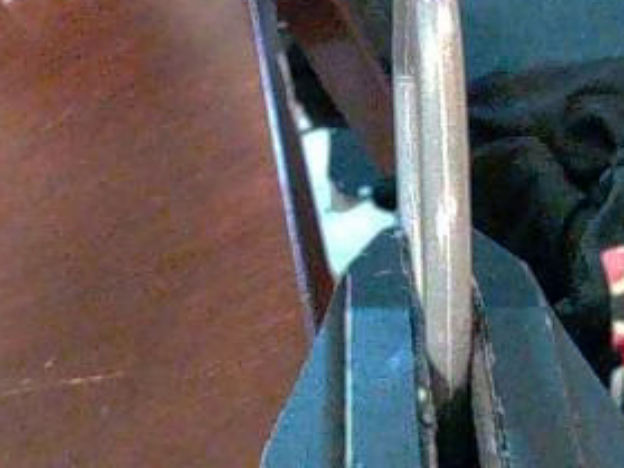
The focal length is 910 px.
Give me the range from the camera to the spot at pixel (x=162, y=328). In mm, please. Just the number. 233
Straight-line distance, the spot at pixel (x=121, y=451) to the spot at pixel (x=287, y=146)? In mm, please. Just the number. 95
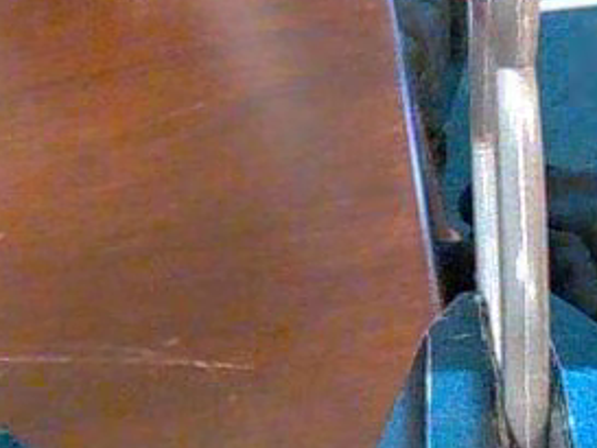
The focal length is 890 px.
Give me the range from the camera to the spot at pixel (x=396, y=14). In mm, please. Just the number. 353
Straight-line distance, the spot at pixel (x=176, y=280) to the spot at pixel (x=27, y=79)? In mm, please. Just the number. 167
